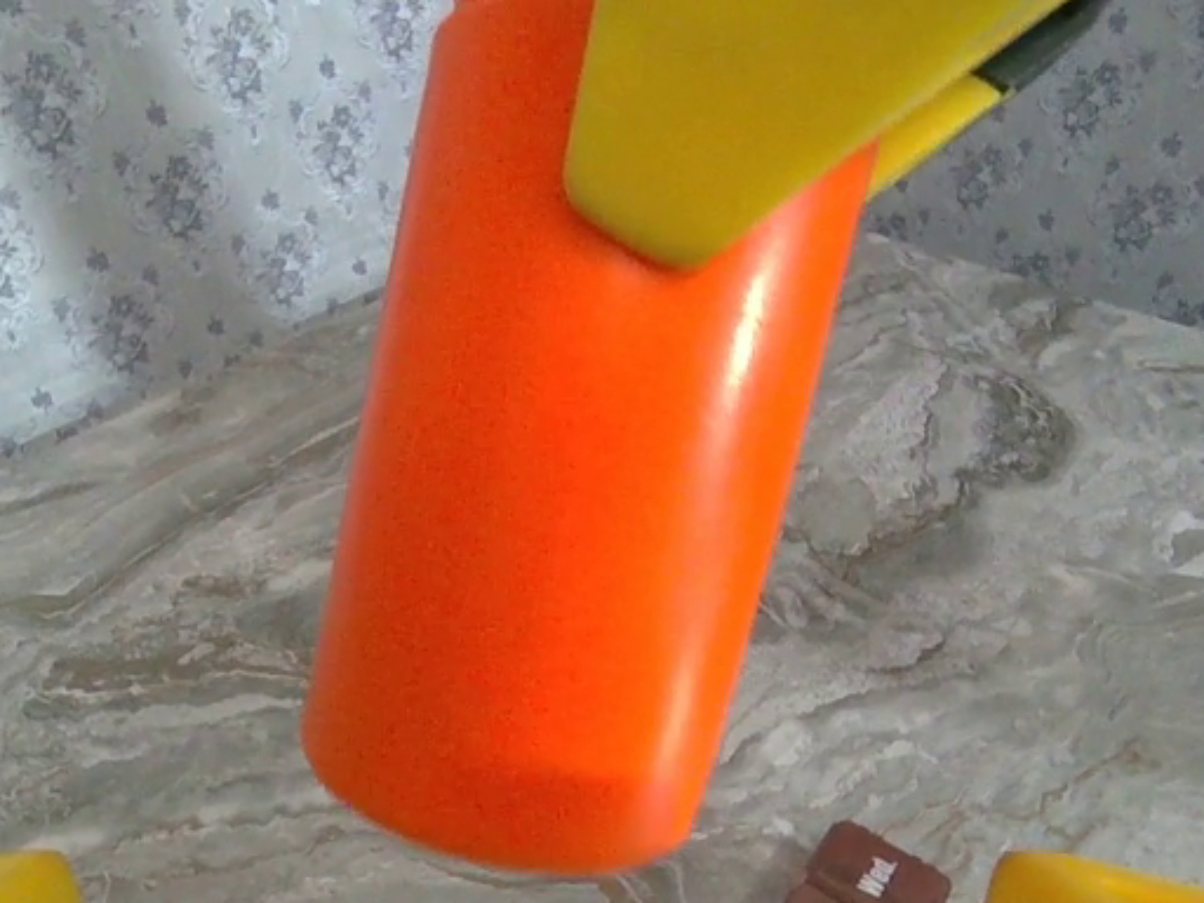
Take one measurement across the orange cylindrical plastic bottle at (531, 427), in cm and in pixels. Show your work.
Actual size ≈ 4.8 cm
Opposite edges: (373, 388), (786, 491)
Size in pixels = √((786 - 373)² + (491 - 388)²) = 426 px
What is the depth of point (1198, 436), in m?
0.492
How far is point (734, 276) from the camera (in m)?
0.090
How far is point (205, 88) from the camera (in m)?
0.523
